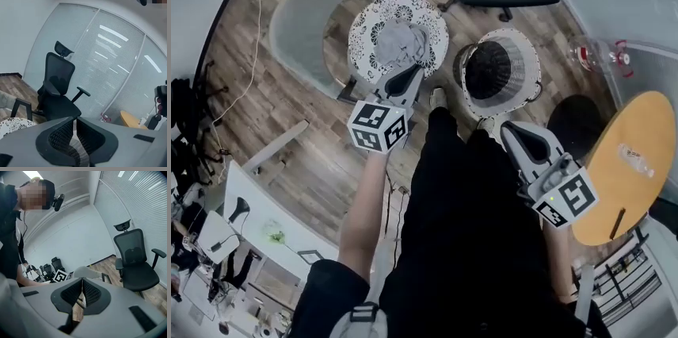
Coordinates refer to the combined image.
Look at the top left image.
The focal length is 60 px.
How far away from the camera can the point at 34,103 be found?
3.381 ft

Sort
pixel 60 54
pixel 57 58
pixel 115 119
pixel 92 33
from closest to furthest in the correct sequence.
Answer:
pixel 57 58 < pixel 60 54 < pixel 92 33 < pixel 115 119

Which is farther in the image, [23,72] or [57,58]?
[23,72]

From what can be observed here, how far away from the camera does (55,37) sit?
115.6 cm

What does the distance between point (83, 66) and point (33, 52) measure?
53.26 inches

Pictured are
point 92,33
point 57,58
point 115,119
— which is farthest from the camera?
point 115,119

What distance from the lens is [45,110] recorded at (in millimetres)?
562

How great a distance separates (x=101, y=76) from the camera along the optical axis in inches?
45.82

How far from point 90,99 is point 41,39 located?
5.919 feet

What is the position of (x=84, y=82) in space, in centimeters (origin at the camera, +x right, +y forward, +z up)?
(1.7, 122.1, 2.4)

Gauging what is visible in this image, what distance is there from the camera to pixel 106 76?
1.154 metres

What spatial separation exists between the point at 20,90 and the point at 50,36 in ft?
4.674

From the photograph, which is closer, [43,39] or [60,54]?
[60,54]

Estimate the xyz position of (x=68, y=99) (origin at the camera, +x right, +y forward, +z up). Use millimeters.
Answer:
(-249, 1014, -267)

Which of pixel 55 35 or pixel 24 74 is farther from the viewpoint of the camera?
pixel 24 74

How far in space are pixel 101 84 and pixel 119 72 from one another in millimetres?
393

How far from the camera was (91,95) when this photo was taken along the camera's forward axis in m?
1.238

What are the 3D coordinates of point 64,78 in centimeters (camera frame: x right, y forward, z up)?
(-30.2, 98.6, 7.6)

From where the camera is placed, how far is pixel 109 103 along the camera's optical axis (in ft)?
3.950

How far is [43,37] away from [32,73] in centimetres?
94.3

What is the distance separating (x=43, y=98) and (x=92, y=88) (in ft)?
2.862

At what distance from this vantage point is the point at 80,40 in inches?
43.47

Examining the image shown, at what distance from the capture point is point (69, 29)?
110.6 cm
